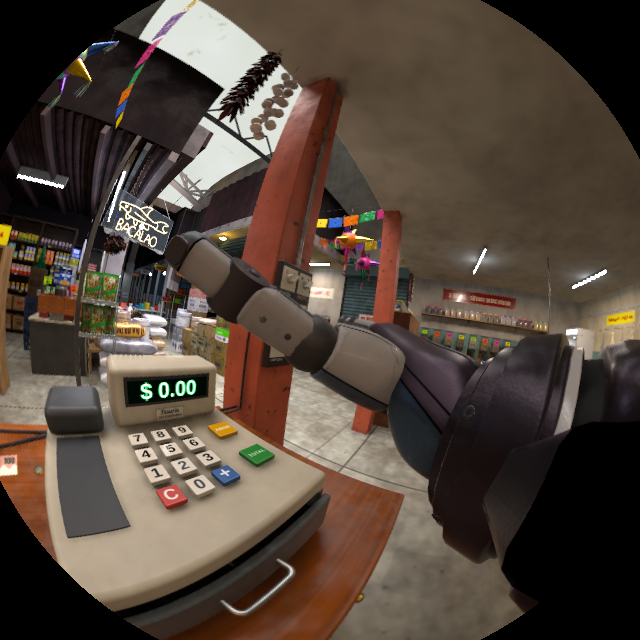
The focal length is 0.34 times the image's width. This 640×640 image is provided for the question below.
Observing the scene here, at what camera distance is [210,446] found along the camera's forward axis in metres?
0.276

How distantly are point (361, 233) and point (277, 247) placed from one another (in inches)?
232.61

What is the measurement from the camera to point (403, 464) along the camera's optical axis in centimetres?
163.7

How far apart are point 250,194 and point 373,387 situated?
519.0cm

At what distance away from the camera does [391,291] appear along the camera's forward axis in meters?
2.274

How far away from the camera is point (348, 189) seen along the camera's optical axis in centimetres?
629.7

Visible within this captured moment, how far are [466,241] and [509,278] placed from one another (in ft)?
6.349

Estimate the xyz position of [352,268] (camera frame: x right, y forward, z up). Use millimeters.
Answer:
(881, 5692, 1396)

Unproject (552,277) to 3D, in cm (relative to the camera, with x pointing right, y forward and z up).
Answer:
(437.2, 228.8, 79.9)

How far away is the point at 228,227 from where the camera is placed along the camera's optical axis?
13.593 feet

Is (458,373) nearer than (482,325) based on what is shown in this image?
Yes

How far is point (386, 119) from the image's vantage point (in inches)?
39.78

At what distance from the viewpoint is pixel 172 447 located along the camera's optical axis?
0.225 m

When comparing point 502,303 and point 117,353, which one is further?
point 502,303

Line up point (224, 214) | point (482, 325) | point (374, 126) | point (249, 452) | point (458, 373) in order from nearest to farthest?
point (458, 373) < point (249, 452) < point (374, 126) < point (482, 325) < point (224, 214)

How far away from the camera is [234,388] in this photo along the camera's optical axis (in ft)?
2.458

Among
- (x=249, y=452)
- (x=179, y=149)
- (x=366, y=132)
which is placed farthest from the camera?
(x=179, y=149)

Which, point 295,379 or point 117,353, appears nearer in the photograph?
point 117,353

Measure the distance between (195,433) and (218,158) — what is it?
14080 mm

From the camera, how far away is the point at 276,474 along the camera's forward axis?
9.87 inches

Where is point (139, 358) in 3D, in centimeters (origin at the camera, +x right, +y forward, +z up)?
(-32.6, 29.0, -7.0)

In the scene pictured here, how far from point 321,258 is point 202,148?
393.4 centimetres

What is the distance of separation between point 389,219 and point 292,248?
2077 mm
